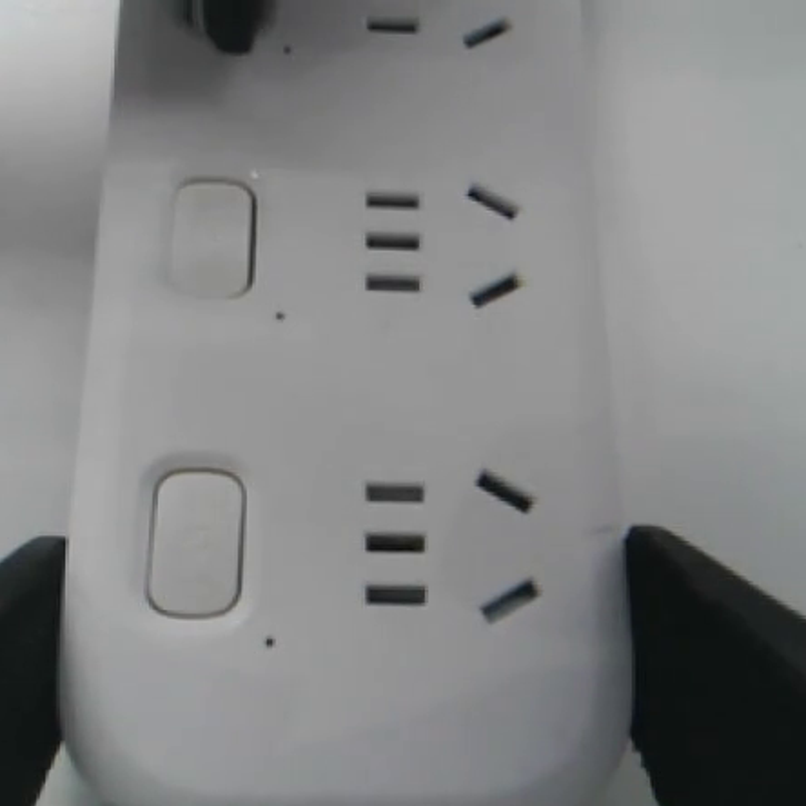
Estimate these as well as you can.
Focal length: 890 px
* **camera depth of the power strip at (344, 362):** 11.4 centimetres
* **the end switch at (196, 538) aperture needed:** 1.1 centimetres
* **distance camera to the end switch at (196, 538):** 10.7 centimetres
